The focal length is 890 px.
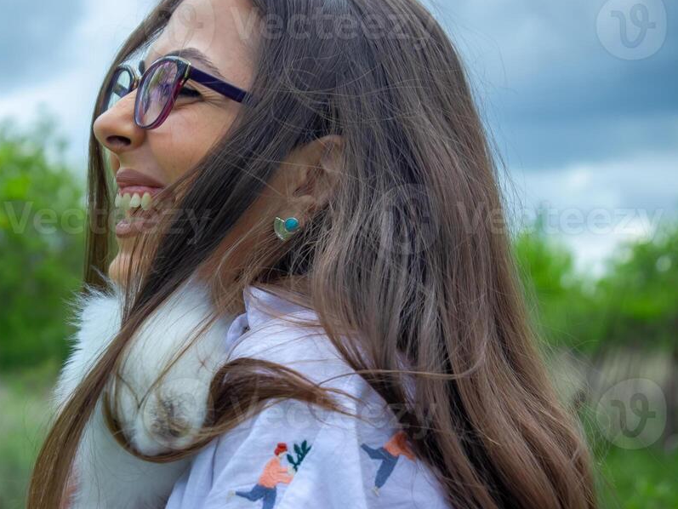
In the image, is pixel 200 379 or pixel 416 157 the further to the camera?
pixel 416 157

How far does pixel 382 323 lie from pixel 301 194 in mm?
304

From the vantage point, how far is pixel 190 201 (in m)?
1.45

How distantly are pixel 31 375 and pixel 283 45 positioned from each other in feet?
24.0

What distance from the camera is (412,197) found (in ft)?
4.97

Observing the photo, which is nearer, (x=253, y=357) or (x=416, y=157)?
(x=253, y=357)

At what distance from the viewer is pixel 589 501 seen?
147 cm

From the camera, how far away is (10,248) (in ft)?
46.8

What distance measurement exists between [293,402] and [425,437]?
0.73 feet

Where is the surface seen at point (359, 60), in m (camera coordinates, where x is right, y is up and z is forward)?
(0.03, 0.35, 1.59)

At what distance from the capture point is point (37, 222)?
1042cm

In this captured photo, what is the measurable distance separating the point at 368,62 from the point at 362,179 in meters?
0.24

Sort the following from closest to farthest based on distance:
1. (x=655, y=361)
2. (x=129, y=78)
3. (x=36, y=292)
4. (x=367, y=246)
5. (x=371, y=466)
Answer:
(x=371, y=466) < (x=367, y=246) < (x=129, y=78) < (x=655, y=361) < (x=36, y=292)

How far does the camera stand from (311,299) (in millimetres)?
1310

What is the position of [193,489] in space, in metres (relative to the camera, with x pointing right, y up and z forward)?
(-0.19, -0.31, 1.18)

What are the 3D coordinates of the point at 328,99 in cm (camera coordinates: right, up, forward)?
(-2, 27, 154)

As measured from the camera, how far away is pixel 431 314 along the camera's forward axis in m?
1.39

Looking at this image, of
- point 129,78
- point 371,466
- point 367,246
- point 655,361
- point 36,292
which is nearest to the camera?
point 371,466

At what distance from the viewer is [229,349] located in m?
1.27

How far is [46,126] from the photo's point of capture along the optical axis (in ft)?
80.2

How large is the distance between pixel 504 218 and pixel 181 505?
0.84 m

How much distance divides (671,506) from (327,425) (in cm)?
375

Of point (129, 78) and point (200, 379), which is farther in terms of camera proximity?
point (129, 78)
